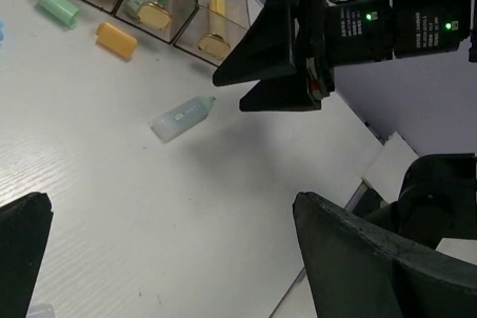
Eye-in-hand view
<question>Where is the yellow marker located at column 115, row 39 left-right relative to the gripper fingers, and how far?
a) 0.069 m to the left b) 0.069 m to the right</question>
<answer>a)</answer>
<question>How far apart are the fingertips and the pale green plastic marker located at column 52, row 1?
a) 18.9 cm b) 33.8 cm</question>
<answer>b)</answer>
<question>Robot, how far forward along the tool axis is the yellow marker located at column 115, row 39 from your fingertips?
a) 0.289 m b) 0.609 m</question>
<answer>a)</answer>
